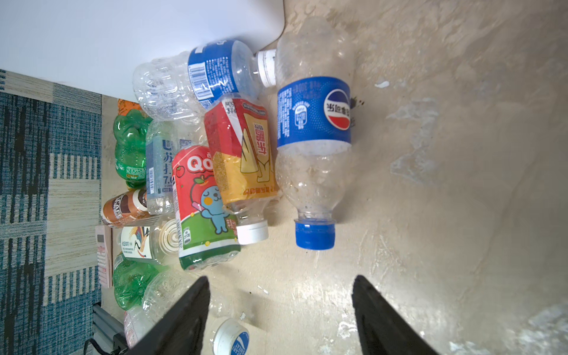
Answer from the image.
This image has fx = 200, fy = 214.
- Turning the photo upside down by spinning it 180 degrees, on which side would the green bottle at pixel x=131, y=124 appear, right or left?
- Right.
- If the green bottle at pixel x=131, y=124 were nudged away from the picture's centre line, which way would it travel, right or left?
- Left.
